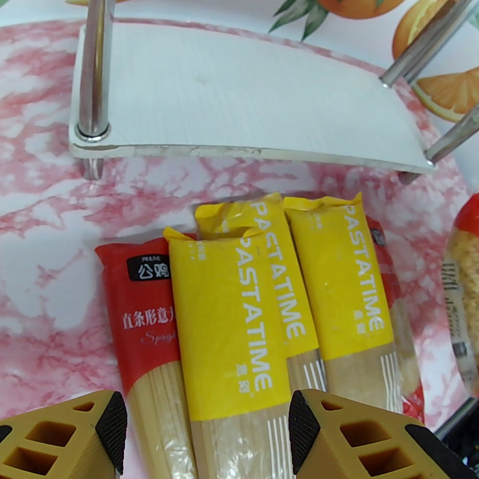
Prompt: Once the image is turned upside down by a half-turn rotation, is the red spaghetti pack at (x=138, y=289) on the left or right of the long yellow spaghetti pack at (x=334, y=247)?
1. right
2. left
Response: 1.

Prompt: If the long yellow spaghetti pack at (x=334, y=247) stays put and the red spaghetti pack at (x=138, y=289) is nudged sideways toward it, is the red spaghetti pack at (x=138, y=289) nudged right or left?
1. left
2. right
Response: 2.

